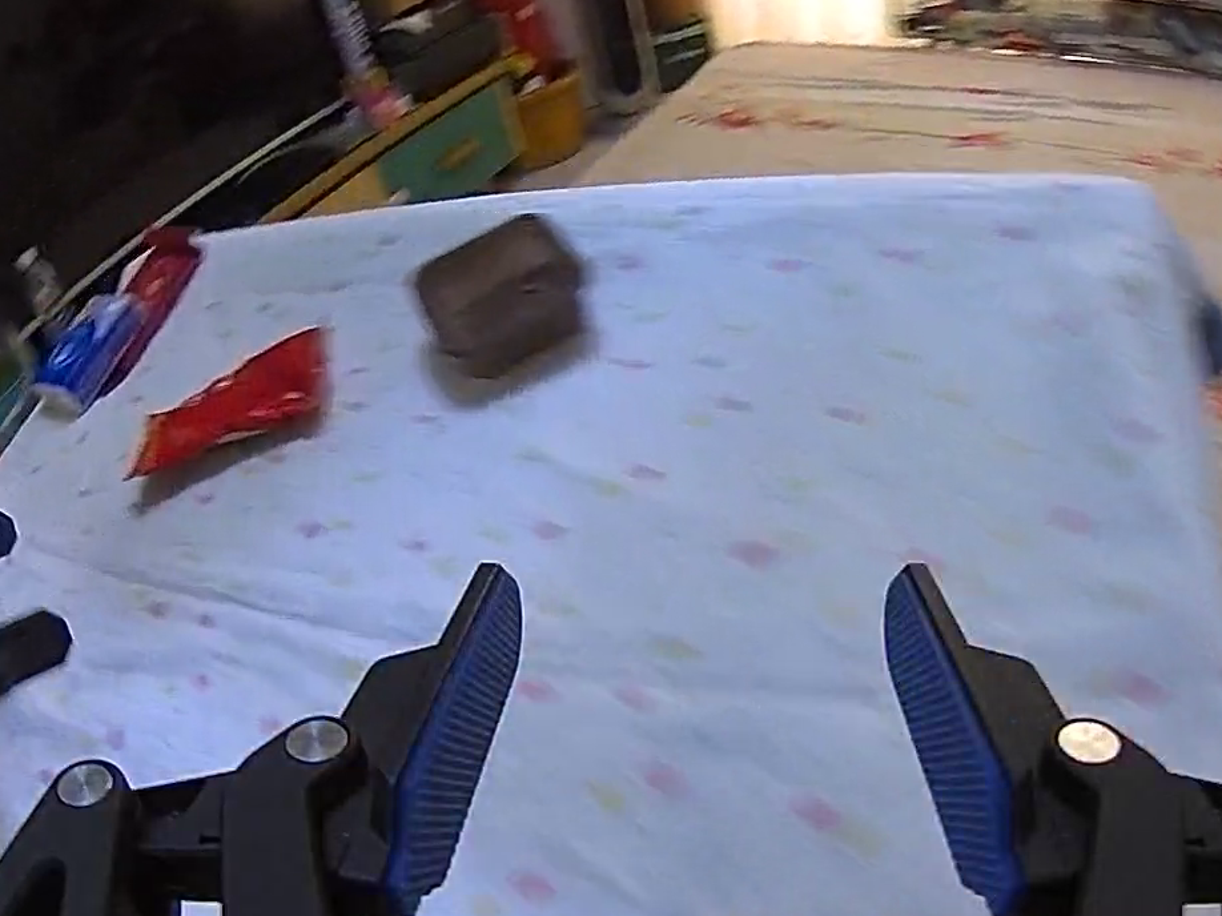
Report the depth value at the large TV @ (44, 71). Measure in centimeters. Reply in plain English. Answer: Relative to the camera, the large TV @ (44, 71) sits at a depth of 117.6 cm.
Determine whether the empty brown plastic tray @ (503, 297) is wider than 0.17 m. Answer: No.
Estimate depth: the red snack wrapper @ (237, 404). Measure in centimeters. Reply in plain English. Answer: The red snack wrapper @ (237, 404) appears at a camera distance of 34.1 cm.
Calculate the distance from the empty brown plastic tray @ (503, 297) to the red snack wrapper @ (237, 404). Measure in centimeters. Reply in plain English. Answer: Measured in 3D, the distance from the empty brown plastic tray @ (503, 297) to the red snack wrapper @ (237, 404) is 14.3 cm.
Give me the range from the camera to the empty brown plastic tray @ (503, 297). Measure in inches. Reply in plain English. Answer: The camera sees the empty brown plastic tray @ (503, 297) at a depth of 13.1 in.
